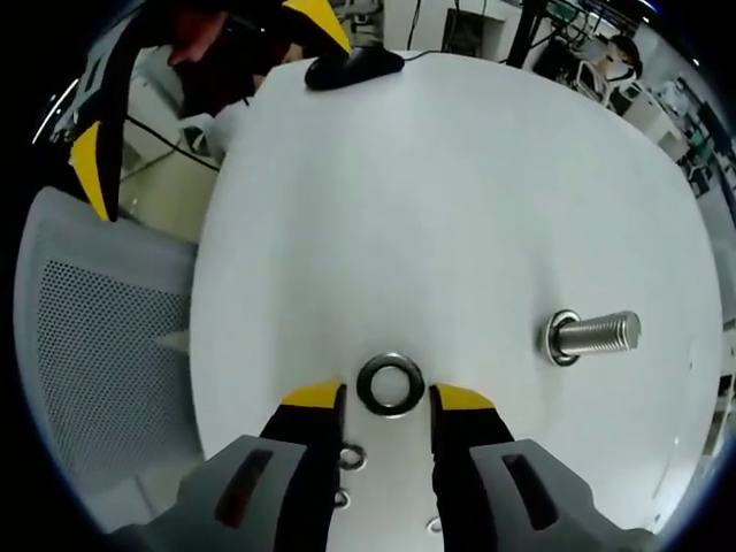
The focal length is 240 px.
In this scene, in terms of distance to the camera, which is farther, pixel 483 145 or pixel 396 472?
pixel 483 145

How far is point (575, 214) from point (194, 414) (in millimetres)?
337

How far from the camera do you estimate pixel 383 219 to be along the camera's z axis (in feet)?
0.49

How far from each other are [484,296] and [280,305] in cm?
12.1

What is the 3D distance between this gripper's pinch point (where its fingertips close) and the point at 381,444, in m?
0.03

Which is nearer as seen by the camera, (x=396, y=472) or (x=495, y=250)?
(x=396, y=472)

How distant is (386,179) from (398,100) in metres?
0.10

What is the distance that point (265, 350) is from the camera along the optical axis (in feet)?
0.43

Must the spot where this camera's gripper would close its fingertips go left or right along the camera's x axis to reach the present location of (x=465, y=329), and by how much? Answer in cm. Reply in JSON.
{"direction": "right", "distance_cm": 4.6}

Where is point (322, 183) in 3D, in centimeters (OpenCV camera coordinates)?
(-3.7, -6.7, 15.7)

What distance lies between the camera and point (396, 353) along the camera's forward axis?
5.03 inches

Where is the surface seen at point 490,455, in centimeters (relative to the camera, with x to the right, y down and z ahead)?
(3.4, 5.2, 5.3)

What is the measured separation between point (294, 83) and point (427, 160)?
0.20 metres

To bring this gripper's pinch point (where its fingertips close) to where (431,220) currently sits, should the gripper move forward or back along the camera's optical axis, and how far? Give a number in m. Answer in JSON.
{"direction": "forward", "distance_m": 0.022}

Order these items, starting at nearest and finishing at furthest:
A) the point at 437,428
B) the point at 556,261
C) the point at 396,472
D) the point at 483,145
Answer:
the point at 437,428, the point at 396,472, the point at 556,261, the point at 483,145

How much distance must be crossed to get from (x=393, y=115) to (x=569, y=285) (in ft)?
0.64

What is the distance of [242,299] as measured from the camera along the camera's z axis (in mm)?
138

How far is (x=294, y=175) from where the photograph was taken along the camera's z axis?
0.16 meters

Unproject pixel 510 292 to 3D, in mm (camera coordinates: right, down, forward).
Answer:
(82, 7, 134)

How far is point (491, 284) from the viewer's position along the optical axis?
13.5 centimetres

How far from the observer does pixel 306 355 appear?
12.9cm

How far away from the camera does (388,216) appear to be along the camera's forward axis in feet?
0.49

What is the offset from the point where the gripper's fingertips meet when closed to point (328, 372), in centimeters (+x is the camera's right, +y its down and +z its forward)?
(-3.0, -1.1, 0.1)

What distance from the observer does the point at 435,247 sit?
5.61 inches

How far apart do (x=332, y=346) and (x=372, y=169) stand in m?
0.12

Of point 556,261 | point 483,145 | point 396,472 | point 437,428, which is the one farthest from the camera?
point 483,145
